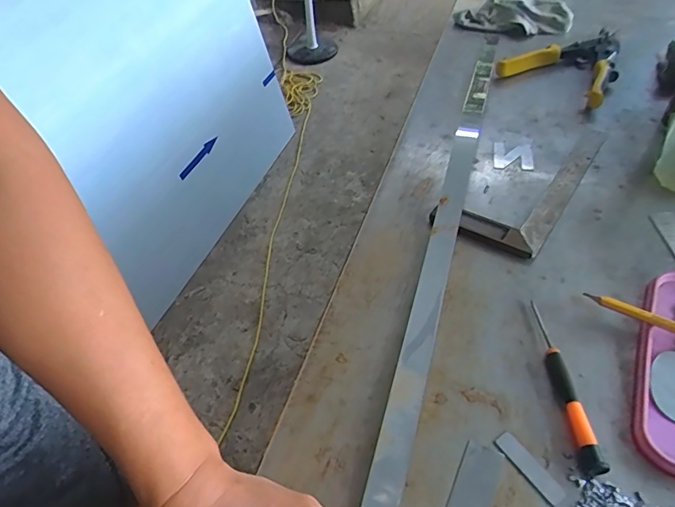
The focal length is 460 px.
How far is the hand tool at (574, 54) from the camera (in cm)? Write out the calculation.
Edges: (498, 77), (619, 41)
Real size across the view: about 18.7 cm
Size in the image = sqrt((619 - 498)^2 + (77 - 41)^2) = 126 px
Distance from the camera = focal length * real size / size in the image = 460 * 18.7 / 126 = 68.3 cm
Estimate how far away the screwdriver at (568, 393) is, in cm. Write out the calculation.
Edges: (530, 302), (604, 473)
Real size across the view: about 14.5 cm
Size in the image = sqrt((604 - 530)^2 + (473 - 302)^2) = 186 px
Distance from the camera = focal length * real size / size in the image = 460 * 14.5 / 186 = 35.9 cm
